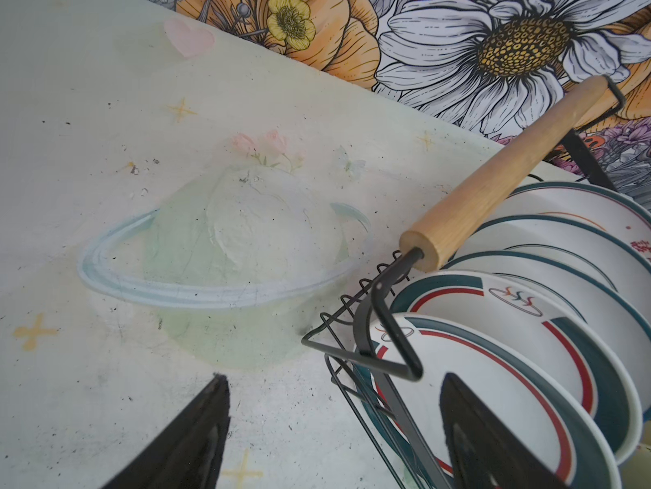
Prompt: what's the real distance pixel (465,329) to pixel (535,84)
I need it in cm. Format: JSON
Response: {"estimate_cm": 40.8}

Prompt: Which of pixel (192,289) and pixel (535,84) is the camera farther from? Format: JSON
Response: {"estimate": "pixel (535,84)"}

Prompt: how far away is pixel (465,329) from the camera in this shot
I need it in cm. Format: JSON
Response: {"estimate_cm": 15.2}

